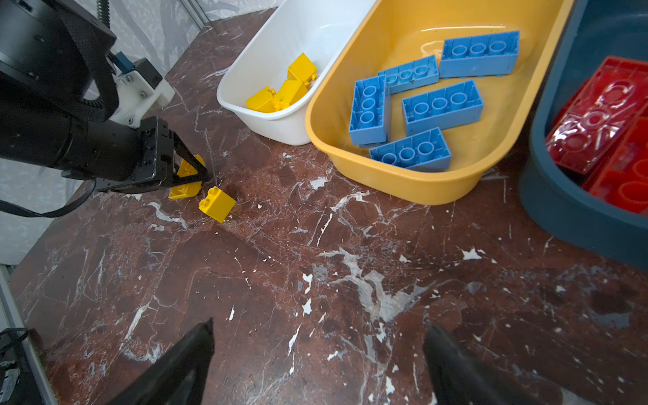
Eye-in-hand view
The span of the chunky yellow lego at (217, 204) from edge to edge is 3.2 cm.
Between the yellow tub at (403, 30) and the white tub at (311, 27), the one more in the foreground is the yellow tub.
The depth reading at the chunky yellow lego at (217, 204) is 27.6 cm.
